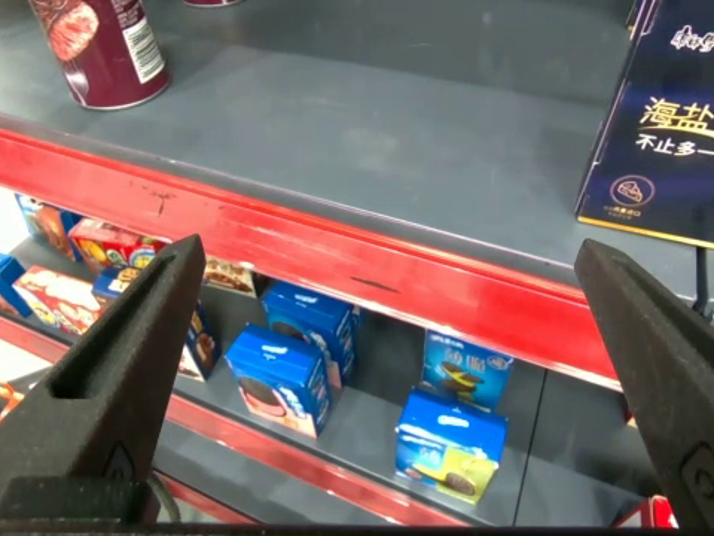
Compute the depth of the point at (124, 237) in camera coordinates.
about 26.2 in
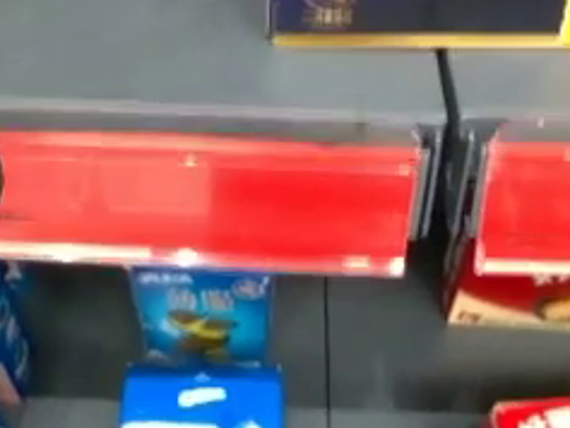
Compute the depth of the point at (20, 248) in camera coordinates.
about 9.9 in
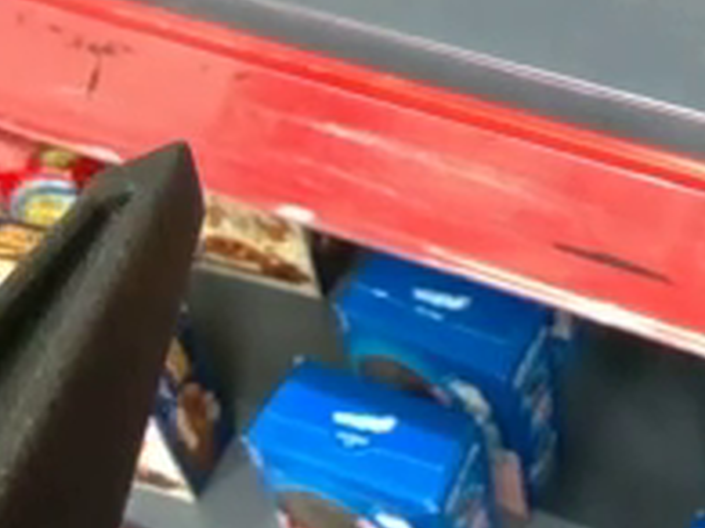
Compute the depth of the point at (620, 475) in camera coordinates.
about 24.8 in
